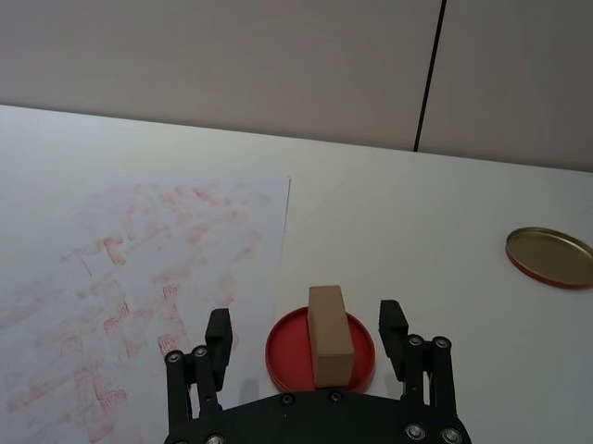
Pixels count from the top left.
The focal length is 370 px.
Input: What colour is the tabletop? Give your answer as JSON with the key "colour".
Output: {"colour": "white"}
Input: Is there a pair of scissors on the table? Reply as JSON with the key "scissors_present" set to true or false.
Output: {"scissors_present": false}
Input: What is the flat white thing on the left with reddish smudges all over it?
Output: A sheet of paper
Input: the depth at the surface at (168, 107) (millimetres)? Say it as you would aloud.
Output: Four hundred eighty-one millimetres
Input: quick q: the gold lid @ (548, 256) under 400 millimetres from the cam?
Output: Yes
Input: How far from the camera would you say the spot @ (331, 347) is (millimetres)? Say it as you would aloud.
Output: One hundred eighty millimetres
